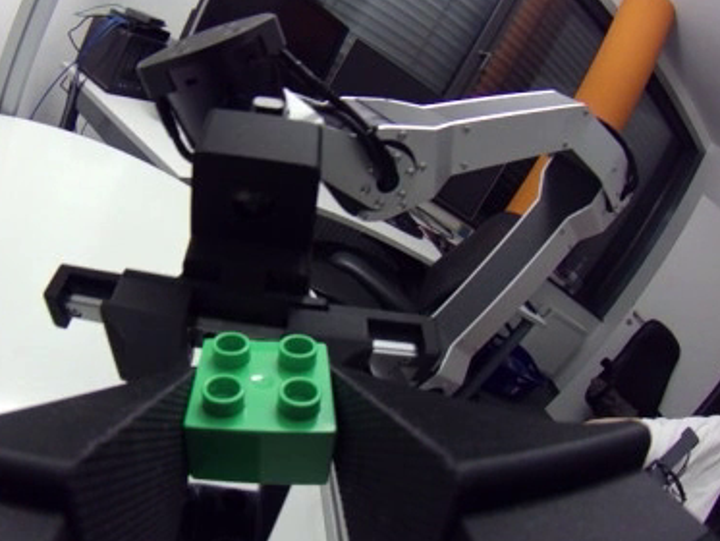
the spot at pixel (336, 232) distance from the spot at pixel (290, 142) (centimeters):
125.7
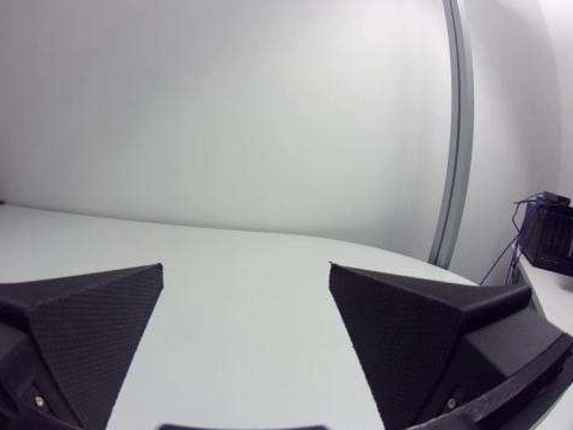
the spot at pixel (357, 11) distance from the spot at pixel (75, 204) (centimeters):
111.9
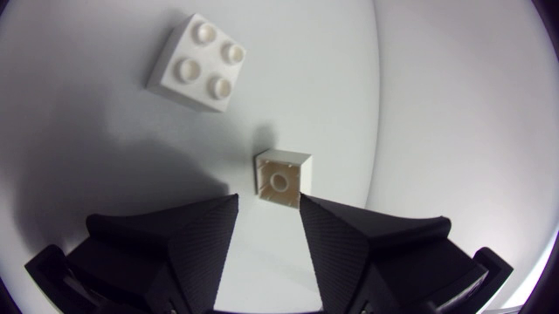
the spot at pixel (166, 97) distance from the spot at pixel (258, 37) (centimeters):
7.3
